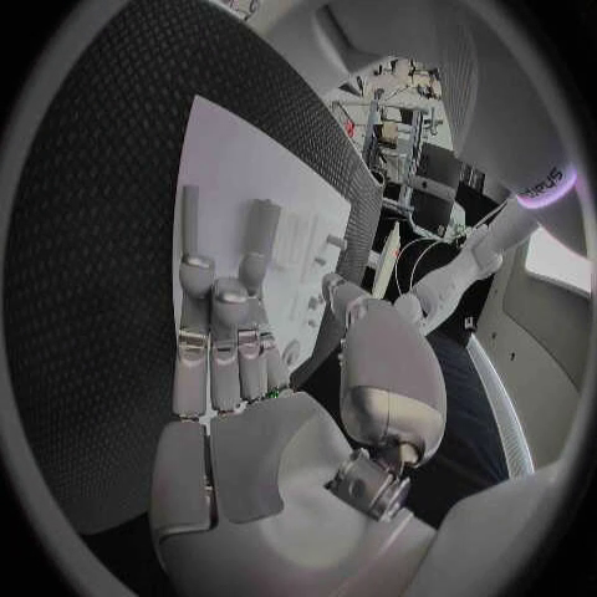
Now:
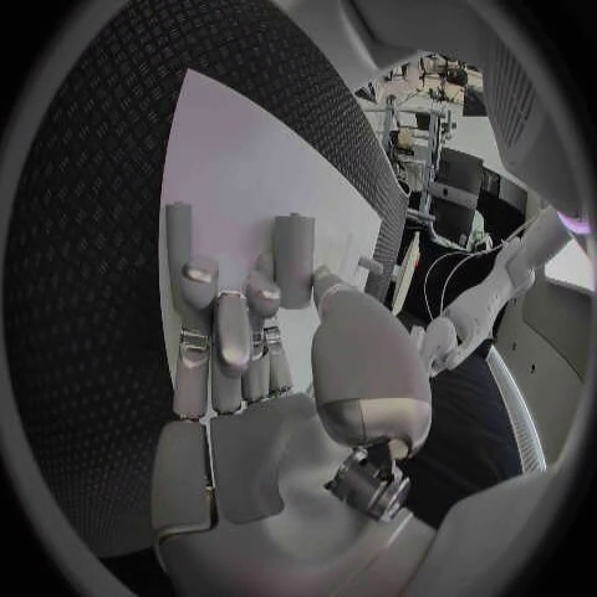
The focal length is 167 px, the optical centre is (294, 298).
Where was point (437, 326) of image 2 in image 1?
[403, 301]
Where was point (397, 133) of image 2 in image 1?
[381, 127]
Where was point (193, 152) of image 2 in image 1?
[197, 155]
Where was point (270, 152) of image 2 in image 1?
[250, 154]
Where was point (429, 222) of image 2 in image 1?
[408, 212]
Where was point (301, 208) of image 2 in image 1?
[274, 195]
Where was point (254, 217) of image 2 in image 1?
[238, 201]
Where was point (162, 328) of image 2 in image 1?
[169, 280]
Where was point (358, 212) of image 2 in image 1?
[327, 198]
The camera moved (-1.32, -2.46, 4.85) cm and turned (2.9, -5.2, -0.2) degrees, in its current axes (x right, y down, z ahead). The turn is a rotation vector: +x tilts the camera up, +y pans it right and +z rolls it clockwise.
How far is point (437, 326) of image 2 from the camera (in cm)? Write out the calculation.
Match in image 1: (403, 301)
Lens distortion: too large to triangulate
Depth by eye: about 29.5 cm
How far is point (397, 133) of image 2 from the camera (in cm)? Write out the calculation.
Match in image 1: (381, 127)
Lens distortion: too large to triangulate
Depth by eye: about 89.5 cm
